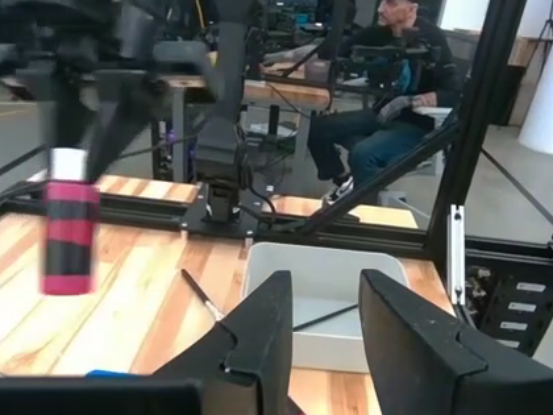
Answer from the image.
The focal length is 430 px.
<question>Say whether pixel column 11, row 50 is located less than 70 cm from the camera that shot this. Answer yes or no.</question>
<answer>Yes.</answer>
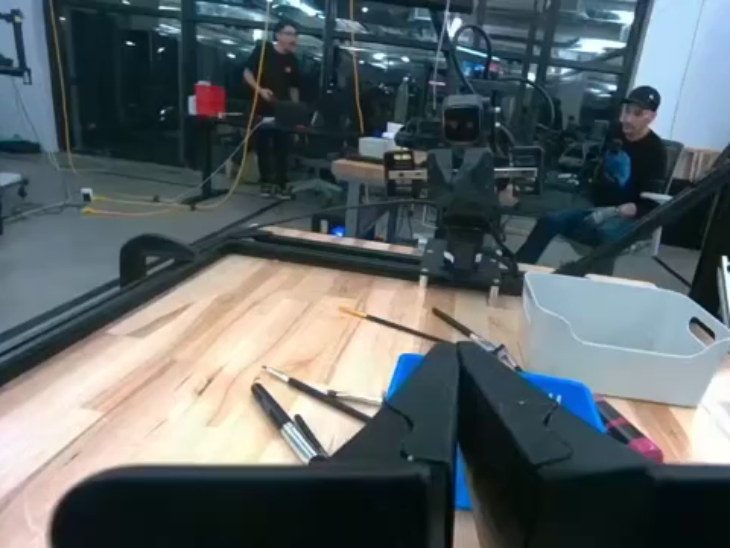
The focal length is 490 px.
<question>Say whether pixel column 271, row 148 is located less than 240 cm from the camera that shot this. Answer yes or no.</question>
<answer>No.</answer>
